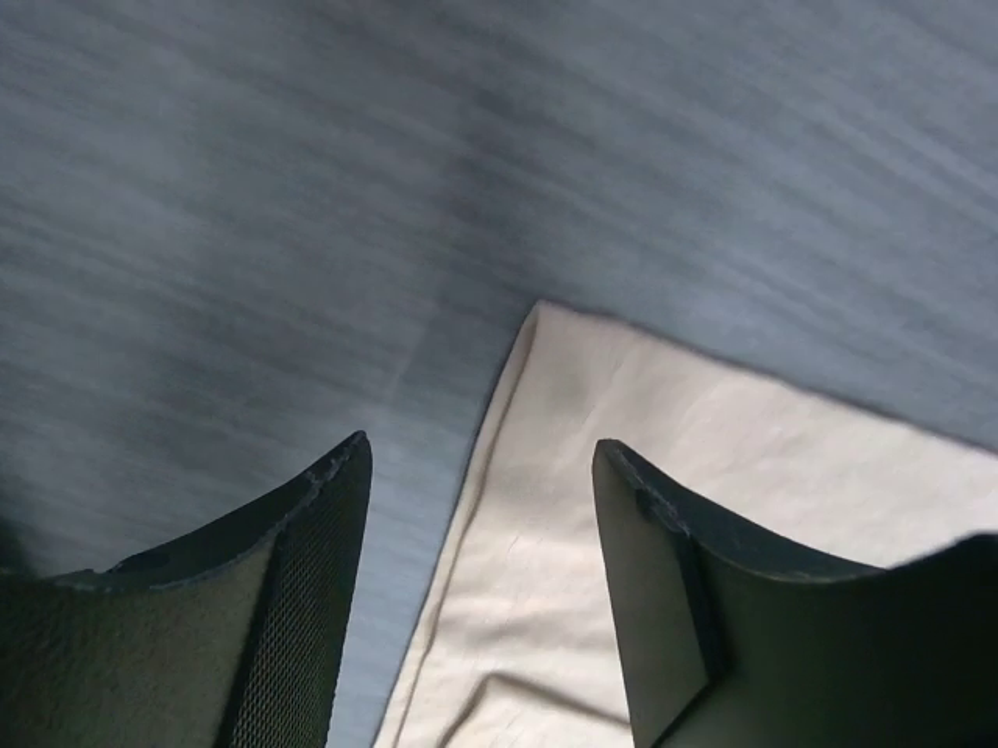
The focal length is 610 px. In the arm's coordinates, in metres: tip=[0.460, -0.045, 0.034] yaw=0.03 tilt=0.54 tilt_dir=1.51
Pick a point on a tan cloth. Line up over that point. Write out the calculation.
Tan cloth: at (510, 661)
Where the gripper would land: (483, 423)
Offset right in the image ≈ 0.008 m
Offset up in the image ≈ -0.086 m
Image right, in the arm's axes = (cos(yaw), sin(yaw)) = (cos(0.03), sin(0.03)) = (1.000, 0.030)
Image up, in the arm's axes = (-sin(yaw), cos(yaw)) = (-0.030, 1.000)
Move = offset right × image right + offset up × image up = 0.008 × (1.000, 0.030) + (-0.086) × (-0.030, 1.000) = (0.011, -0.086) m
Target = tip + move = (0.460, -0.045) + (0.011, -0.086) = (0.471, -0.131) m
Length of the move = √(0.011² + (-0.086)²) = 0.087 m
Lined up before the move (within 0.02 m)? 0.087 ≥ 0.02, so no
